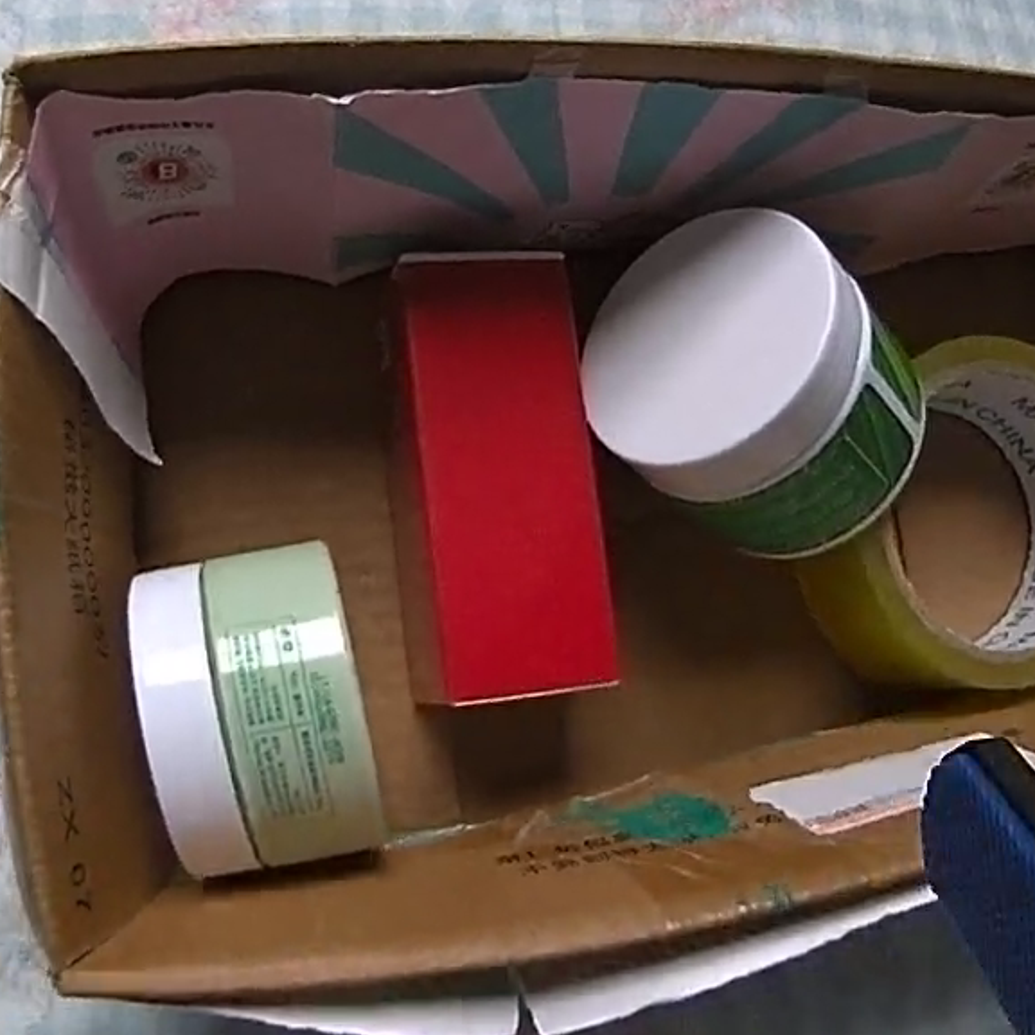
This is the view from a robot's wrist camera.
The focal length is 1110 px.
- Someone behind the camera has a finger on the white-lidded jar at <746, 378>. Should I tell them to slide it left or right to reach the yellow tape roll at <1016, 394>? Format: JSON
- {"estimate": "right"}
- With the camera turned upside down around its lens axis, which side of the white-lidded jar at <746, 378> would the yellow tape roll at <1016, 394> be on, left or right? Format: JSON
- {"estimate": "left"}
